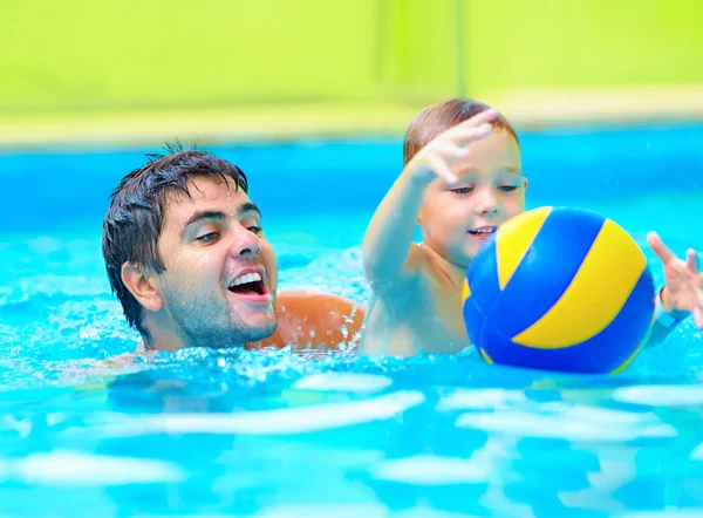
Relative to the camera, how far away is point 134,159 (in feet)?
42.8

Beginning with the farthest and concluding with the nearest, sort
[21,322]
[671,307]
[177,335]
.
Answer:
[21,322] → [177,335] → [671,307]

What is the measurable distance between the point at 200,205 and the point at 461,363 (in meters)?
0.89

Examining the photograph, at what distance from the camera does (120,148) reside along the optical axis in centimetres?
1316

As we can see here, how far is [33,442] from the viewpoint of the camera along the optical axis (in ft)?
16.1

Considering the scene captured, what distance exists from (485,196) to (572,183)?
7.40 m

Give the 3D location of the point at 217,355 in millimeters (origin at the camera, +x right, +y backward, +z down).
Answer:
(-380, -6176, 274)

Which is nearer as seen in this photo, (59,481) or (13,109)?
(59,481)

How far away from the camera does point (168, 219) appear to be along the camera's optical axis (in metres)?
6.15

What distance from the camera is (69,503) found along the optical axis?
414 centimetres

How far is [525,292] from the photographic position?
16.2ft

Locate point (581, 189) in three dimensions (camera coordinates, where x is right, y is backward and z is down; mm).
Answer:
(1385, -13117, -419)

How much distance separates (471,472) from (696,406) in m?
0.96

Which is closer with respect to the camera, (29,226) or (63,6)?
(29,226)

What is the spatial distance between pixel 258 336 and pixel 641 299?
1.31 m

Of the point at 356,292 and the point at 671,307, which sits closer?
the point at 671,307

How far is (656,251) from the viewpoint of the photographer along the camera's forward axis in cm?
524

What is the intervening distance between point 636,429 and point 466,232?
1.25 meters

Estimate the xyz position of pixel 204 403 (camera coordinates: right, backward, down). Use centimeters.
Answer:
(-36, -533, 35)

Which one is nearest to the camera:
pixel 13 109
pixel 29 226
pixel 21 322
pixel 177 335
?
pixel 177 335

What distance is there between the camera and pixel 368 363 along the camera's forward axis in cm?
582

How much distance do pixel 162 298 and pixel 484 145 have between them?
1088mm

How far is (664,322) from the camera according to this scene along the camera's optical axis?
550 centimetres
